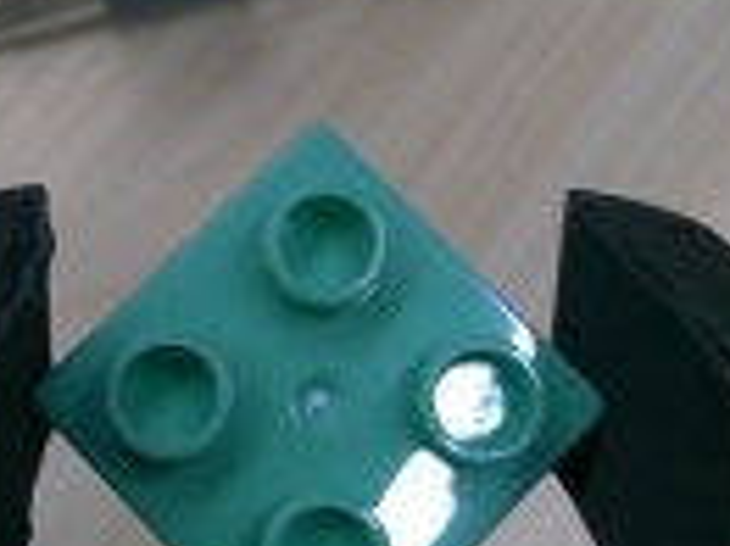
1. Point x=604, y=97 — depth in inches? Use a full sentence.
Along the camera's viewing axis, point x=604, y=97 is 10.0 inches out.
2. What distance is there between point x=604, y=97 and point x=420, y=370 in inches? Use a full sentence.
Taking depth into account, point x=604, y=97 and point x=420, y=370 are 6.8 inches apart.
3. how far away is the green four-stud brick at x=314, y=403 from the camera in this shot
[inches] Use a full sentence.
The green four-stud brick at x=314, y=403 sits 3.6 inches from the camera.
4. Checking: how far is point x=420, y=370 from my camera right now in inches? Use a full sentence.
The distance between the camera and point x=420, y=370 comes out to 3.6 inches.
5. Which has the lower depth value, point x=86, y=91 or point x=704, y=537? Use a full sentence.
Comparing point x=86, y=91 and point x=704, y=537, the smaller distance from the camera belongs to point x=704, y=537.
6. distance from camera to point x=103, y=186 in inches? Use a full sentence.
The distance between the camera and point x=103, y=186 comes out to 9.6 inches.
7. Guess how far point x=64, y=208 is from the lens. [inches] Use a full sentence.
Looking through the camera, point x=64, y=208 is about 9.5 inches away.
